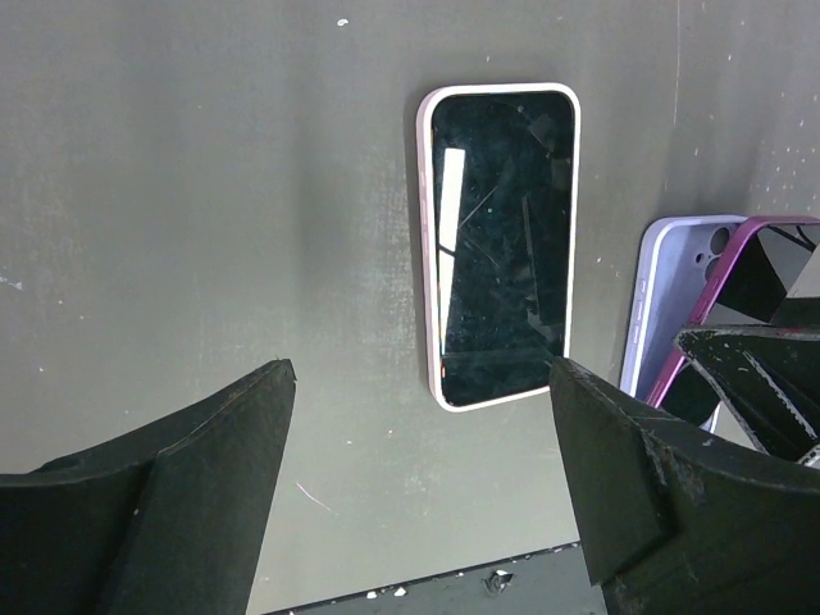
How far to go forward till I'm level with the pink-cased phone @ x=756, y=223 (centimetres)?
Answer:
12.7 centimetres or so.
